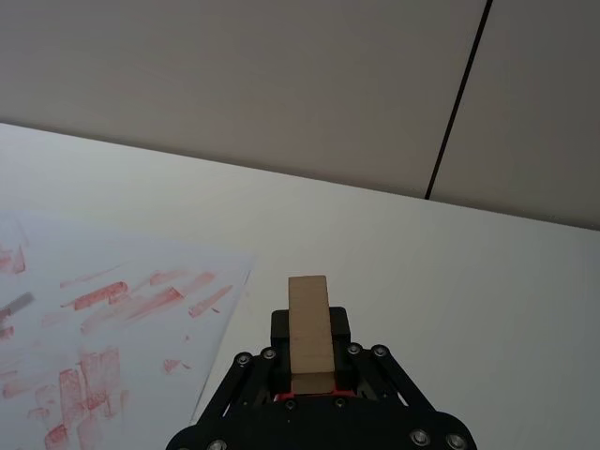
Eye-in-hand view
Verify: the surface at (171, 105) has smaller depth from the camera than the block at (309, 334). Write 1 for yes and 0 for no.

0

From the camera, how far is the surface at (375, 287)?

0.321 meters from the camera.

Is the surface at (181, 18) nearer the camera than the surface at (377, 163), or is it the reverse?

The surface at (181, 18), I think.

I'd like the distance from the camera to the surface at (98, 19).

The depth is 0.359 meters.

Distance of the surface at (247, 32) from the lens?

0.327 meters.

What's the depth of the surface at (300, 413) in this frame?

Somewhere near 0.106 meters.

